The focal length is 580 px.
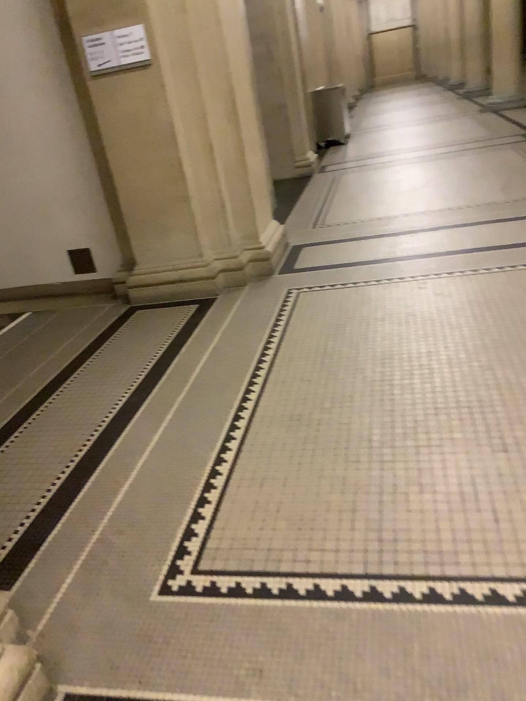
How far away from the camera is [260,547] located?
1.89 meters

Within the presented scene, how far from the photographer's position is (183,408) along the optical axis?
281 centimetres

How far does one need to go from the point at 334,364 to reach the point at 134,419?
1.03 m

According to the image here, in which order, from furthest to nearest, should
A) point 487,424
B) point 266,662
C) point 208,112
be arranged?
point 208,112
point 487,424
point 266,662

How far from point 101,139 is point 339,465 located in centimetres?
309

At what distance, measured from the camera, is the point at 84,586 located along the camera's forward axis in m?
1.86

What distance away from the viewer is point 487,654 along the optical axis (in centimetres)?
142

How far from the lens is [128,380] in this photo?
10.5 feet

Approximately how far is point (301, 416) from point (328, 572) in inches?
35.2

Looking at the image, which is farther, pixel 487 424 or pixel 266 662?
pixel 487 424

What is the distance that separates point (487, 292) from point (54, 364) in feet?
8.82

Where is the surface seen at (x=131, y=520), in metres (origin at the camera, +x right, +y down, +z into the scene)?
(-0.48, 0.65, 2.12)

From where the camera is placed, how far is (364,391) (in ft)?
8.73

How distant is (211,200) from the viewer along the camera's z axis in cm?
430

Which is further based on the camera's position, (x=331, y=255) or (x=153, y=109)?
(x=331, y=255)

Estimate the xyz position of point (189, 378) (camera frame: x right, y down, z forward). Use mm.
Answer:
(-388, 187, 3098)

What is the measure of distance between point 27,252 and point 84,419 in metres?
2.53

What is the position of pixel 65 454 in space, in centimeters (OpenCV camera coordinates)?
(-88, 50, 262)

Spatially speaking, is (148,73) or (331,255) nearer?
(148,73)

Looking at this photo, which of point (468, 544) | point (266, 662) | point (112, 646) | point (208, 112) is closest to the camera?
point (266, 662)

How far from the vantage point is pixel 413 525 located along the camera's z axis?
1.86m

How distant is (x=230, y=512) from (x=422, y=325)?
65.2 inches

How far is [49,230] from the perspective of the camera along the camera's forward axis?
15.6ft
